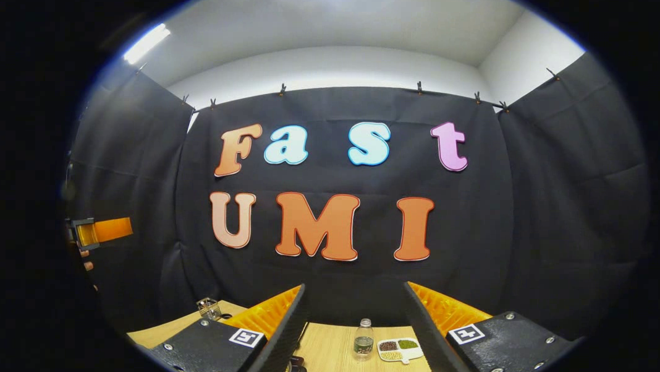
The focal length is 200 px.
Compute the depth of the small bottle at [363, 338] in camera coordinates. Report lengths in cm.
The small bottle at [363, 338] is at a depth of 35.9cm.

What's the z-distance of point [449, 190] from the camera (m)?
Point [449, 190] lies at roughly 0.686m from the camera.

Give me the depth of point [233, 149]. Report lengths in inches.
From where the picture was taken, point [233, 149] is about 33.1in away.

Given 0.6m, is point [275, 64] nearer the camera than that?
no

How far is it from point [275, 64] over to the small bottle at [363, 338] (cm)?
Straight-line distance, point [275, 64] to the small bottle at [363, 338]: 182.5cm.

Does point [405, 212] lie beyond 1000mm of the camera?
no

